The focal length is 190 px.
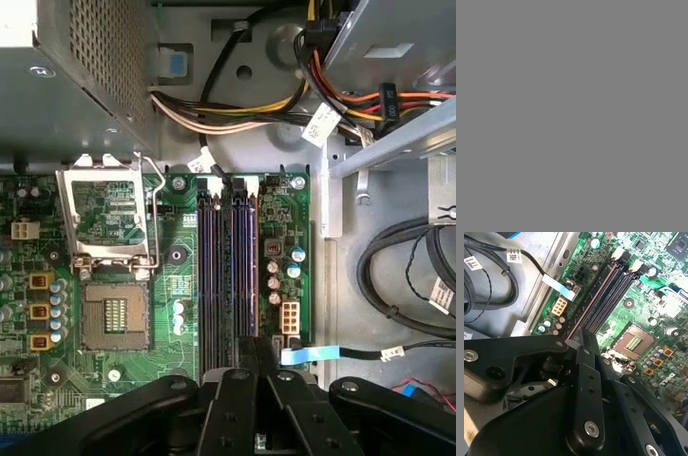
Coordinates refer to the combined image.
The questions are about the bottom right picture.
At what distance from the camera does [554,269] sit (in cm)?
19.7

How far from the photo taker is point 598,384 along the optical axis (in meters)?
0.088

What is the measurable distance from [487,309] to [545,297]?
6.9 cm

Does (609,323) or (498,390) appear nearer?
(498,390)

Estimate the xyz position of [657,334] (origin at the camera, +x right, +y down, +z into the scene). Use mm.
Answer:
(101, -12, 226)

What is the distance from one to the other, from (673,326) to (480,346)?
8.43 inches

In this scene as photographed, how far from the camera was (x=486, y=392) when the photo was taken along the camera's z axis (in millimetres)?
65

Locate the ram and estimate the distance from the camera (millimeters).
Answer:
[591, 301], 171 millimeters

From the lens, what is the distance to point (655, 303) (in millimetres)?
205

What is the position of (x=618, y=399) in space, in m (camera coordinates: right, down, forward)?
(0.020, 0.026, 0.085)

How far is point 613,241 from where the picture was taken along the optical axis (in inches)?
6.82

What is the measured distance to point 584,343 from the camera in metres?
0.133

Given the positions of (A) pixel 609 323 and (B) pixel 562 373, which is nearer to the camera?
(B) pixel 562 373

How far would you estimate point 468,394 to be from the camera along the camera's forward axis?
0.217ft

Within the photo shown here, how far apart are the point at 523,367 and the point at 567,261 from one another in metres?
0.139

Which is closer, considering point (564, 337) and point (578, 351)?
point (578, 351)

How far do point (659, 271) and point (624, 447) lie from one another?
179 mm

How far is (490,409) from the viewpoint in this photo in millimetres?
66
